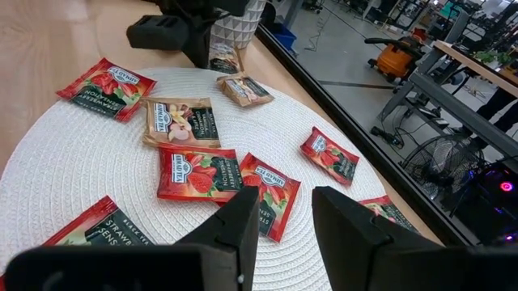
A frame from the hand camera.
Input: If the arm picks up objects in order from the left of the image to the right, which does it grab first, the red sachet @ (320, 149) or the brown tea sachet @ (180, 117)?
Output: the brown tea sachet
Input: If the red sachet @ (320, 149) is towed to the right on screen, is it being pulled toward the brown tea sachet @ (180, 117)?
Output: no
